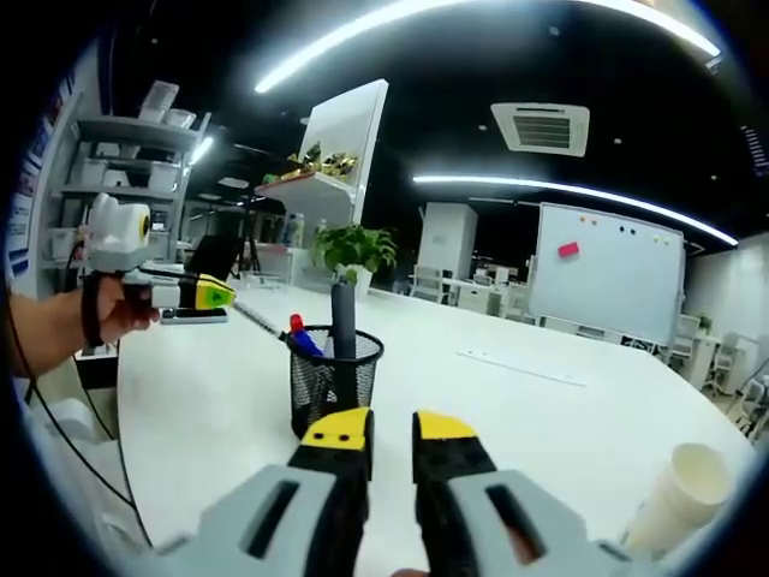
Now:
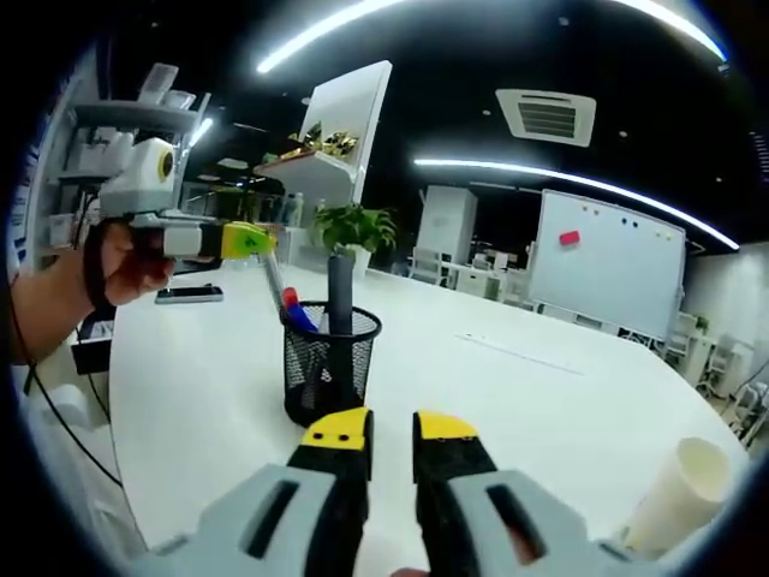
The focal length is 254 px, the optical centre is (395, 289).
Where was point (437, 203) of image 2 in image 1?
[437, 220]
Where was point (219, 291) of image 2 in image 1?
[223, 313]
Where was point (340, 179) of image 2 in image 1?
[340, 200]
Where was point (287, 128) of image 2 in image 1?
[287, 148]
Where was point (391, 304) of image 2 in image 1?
[393, 324]
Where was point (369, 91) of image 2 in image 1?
[366, 110]
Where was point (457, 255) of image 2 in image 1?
[458, 271]
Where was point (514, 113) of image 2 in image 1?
[510, 127]
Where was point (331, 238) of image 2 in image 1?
[332, 259]
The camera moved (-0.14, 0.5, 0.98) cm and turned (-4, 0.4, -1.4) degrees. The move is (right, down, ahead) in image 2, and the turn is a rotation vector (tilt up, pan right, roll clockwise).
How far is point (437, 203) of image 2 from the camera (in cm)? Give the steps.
Match in image 1: (437, 220)
Lens distortion: small
Without the rotation = (437, 220) rotated by (4, -0.4, 1.4) degrees = (438, 202)
Parallax in x = 438 - 437 = 1 px, too small to triangulate
Depth ~ 535.5 cm
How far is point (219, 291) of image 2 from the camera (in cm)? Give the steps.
Match in image 1: (223, 313)
Lens distortion: too large to triangulate
Depth ~ 46.0 cm
